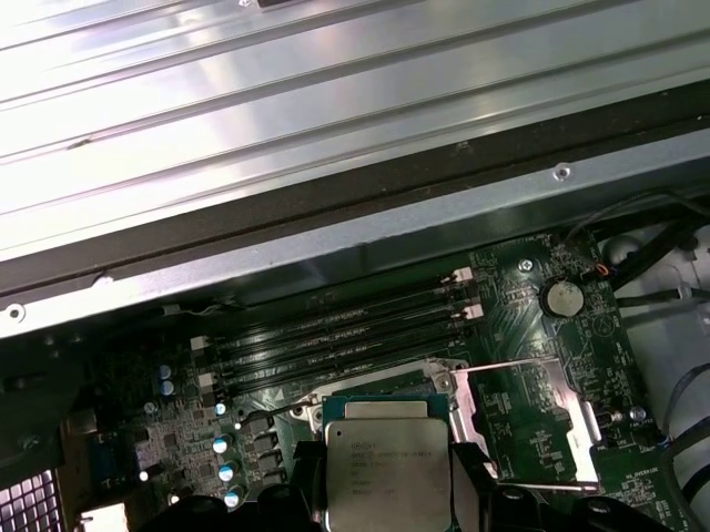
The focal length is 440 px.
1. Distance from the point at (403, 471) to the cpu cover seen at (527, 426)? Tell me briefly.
Around 123 millimeters.
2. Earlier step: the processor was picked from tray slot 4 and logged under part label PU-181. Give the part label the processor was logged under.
PU-181
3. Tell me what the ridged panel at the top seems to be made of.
Shiny bare metal
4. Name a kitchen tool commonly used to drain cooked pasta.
A colander
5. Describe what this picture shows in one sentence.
A black gripper holds a computer processor in front of a green circuit board with memory slots and an open metal bracket, beneath a ridged metal panel.
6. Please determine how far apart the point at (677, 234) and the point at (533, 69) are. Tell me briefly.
Close to 137 millimeters.
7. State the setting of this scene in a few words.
Inside an open computer chassis
